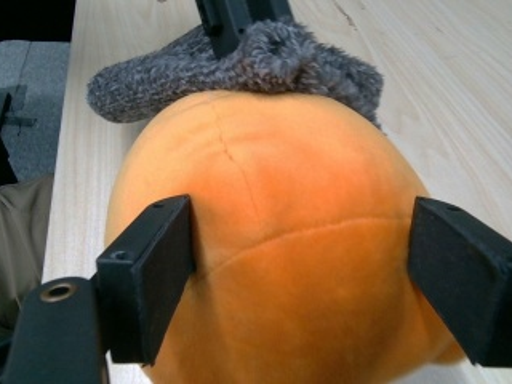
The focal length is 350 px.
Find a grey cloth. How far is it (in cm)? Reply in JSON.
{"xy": [279, 63], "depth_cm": 12.2}
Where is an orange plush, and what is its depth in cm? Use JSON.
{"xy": [304, 309], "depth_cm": 8.5}
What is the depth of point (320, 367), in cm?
8.5
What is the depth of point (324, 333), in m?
0.085
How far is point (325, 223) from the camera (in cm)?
8.8
